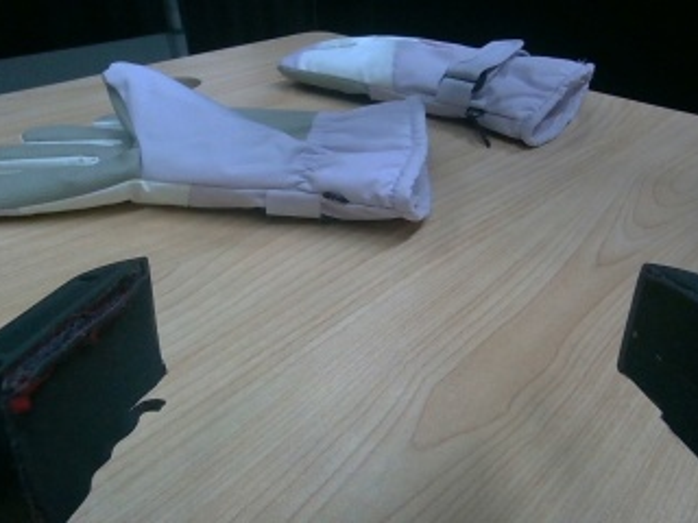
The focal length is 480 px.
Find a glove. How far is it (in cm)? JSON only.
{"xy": [509, 90], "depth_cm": 31.0}
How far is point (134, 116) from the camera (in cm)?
24.5
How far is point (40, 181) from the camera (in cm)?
23.8
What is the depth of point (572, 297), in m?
0.196
